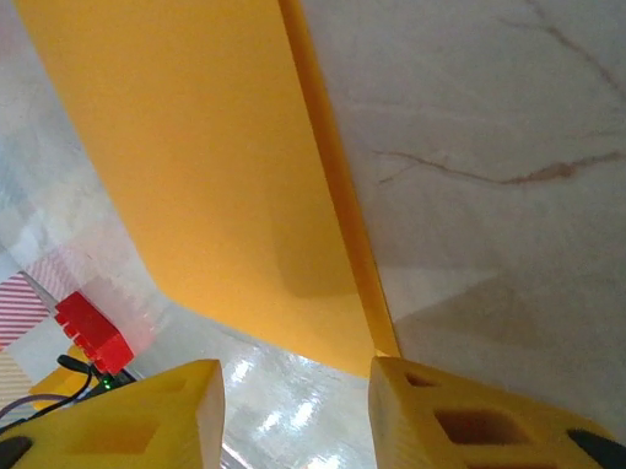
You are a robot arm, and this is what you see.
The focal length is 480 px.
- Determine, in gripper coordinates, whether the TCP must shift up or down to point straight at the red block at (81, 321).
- It's down in the gripper's frame.
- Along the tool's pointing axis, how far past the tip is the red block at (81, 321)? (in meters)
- 0.204 m more.
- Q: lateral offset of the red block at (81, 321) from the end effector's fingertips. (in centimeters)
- About 15.1 cm to the left.
